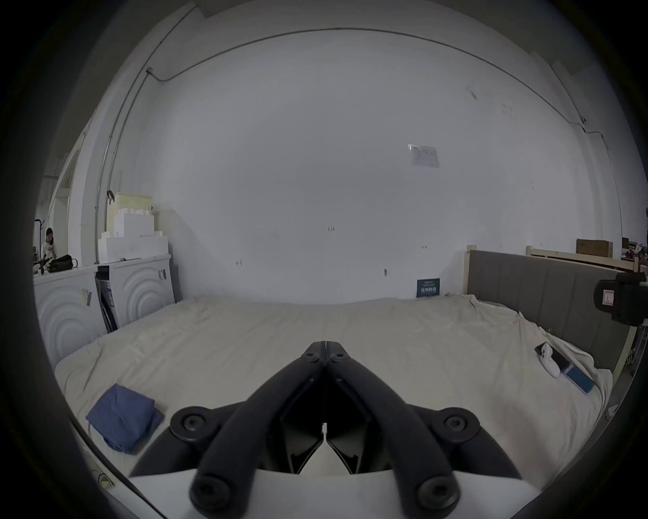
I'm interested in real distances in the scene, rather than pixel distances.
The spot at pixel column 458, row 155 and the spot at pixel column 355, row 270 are 45.7 inches apart.
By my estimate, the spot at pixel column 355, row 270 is 46.9 inches from the camera.
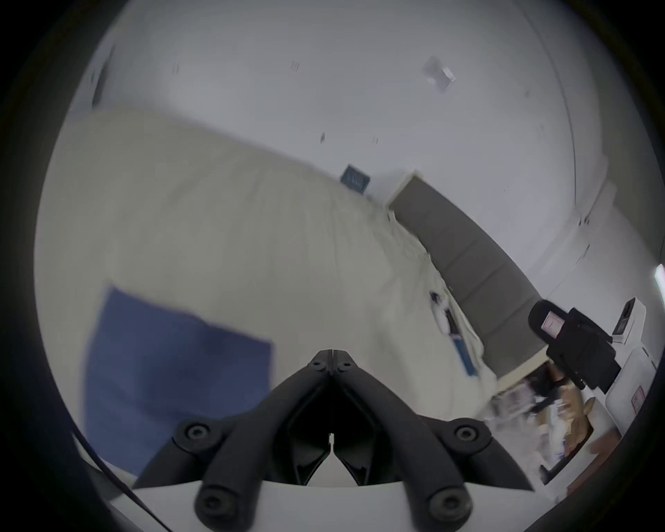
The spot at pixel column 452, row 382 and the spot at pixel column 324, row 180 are 45.2 inches apart.
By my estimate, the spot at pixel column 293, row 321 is 12.2 inches from the camera.
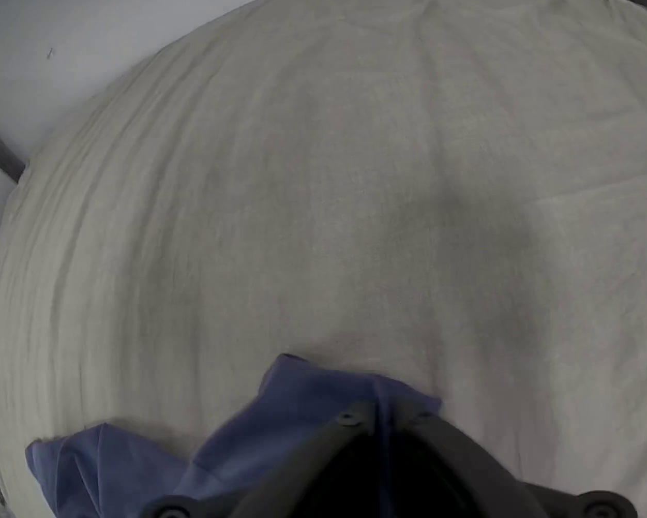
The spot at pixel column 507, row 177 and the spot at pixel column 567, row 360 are 4.2 inches apart.
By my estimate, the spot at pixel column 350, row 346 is 5.3 inches from the camera.
